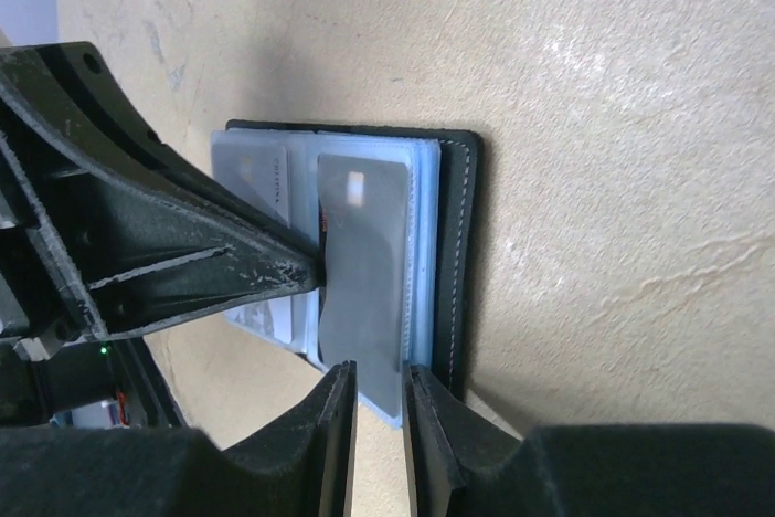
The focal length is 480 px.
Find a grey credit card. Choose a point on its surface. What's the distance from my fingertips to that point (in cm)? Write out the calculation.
Where the fingertips would meet: pixel (378, 384), depth ≈ 14.6 cm
Grey credit card: pixel (362, 183), depth ≈ 15.9 cm
Ahead = object depth - fingertip depth = 15.9 - 14.6 = 1.3 cm
Right of the fingertips ≈ -0.5 cm
Down from the fingertips ≈ -6.3 cm
Straight-line distance = √(ahead² + right² + down²) = √(1.3² + (-0.5)² + (-6.3)²) = 6.5 cm
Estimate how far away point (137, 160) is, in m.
0.17
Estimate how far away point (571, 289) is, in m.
0.12
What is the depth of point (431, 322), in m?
0.15
